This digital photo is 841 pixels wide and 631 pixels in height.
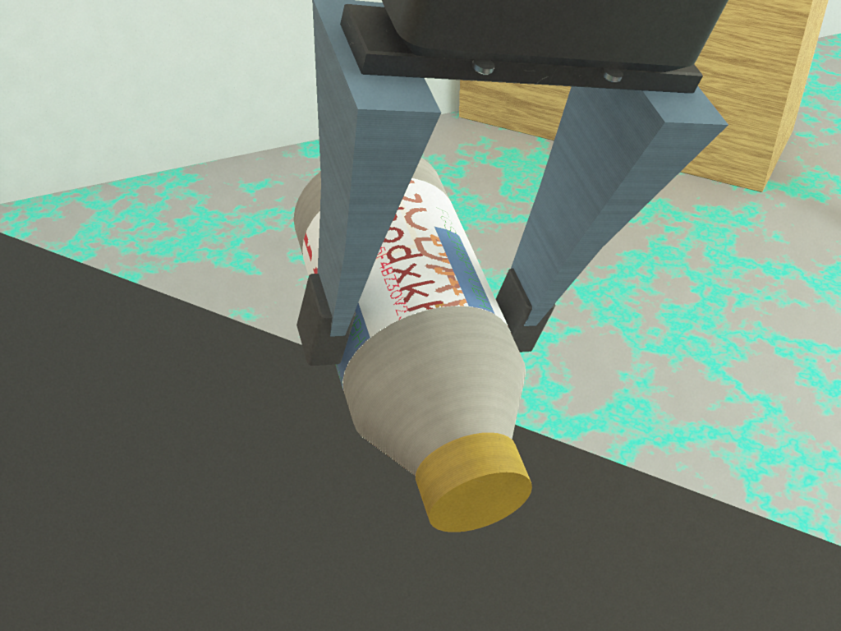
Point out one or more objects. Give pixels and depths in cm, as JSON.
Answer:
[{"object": "bottle", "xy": [432, 360], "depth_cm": 26.3}]

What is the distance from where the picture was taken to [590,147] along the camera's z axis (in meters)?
0.257

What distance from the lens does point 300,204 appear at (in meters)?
0.320

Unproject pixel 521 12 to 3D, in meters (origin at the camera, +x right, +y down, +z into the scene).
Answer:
(0.021, -0.064, 0.200)

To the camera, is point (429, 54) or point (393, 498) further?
point (393, 498)

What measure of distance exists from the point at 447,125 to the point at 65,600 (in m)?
1.852

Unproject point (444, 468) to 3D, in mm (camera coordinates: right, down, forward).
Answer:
(6, 41, 255)

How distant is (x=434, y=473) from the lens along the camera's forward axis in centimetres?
25.6

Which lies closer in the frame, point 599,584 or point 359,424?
point 359,424

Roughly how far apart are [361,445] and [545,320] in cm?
30.7

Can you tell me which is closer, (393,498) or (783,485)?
(393,498)

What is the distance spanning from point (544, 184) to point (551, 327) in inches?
54.79

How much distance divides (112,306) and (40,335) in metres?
0.054

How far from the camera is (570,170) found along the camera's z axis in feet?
0.874

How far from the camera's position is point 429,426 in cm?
26.1

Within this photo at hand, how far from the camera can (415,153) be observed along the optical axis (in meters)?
0.214

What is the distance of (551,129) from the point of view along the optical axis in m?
2.157

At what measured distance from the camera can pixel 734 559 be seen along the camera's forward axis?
1.699 ft
